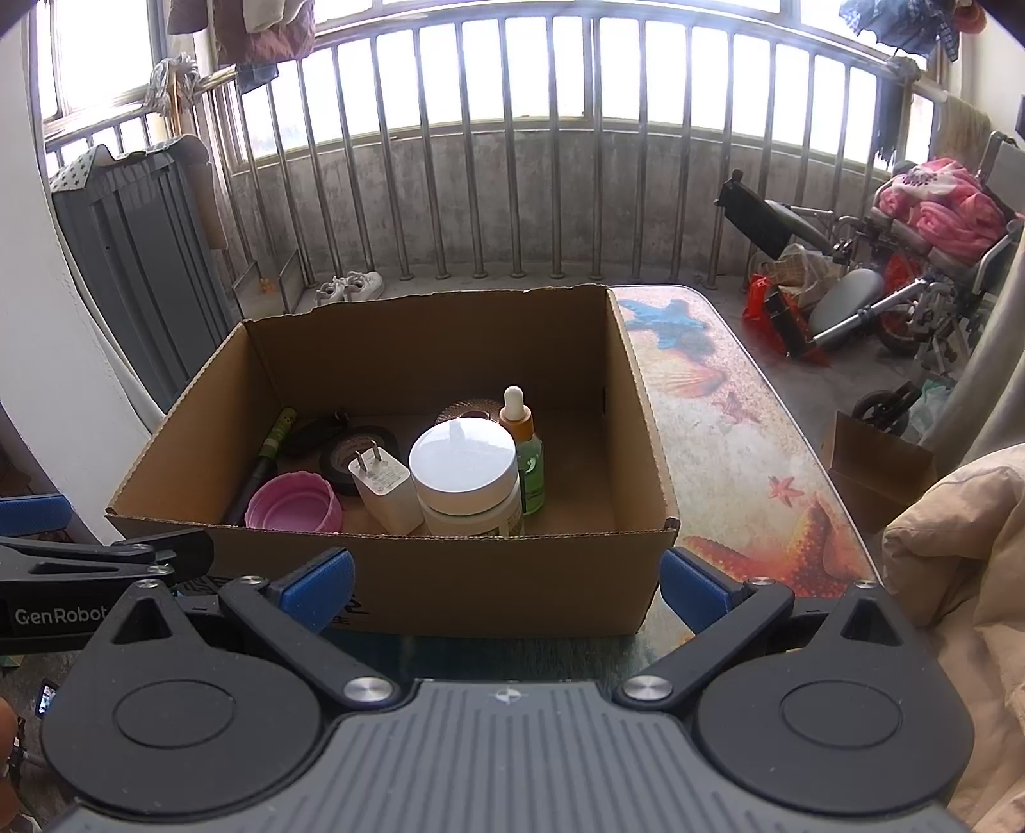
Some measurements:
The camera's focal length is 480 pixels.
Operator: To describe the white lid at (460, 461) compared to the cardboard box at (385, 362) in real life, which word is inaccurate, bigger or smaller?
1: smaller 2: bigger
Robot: 2
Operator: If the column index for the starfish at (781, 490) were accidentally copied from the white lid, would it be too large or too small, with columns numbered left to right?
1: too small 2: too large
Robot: 1
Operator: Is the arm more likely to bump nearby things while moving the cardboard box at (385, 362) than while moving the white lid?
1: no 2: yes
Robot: 2
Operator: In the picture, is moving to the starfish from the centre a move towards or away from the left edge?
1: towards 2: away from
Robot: 2
